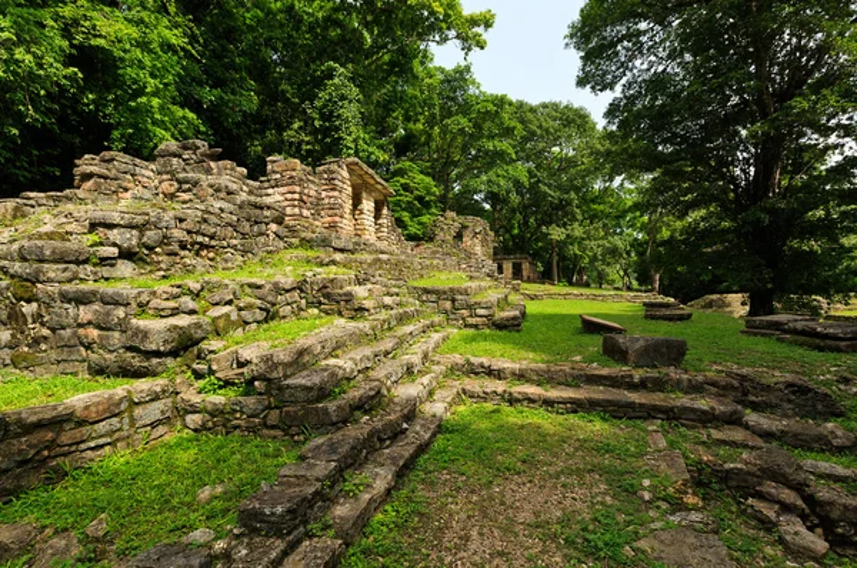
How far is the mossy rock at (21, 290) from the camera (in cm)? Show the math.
Endpoints: (10, 291), (35, 291)
Physical size ≈ 28.2 cm
Apparent size = 35 - 10 = 25 px
Focal length ≈ 340 px
Distance = focal length × physical size / apparent size = 340 × 28.2 / 25 = 383.5 cm
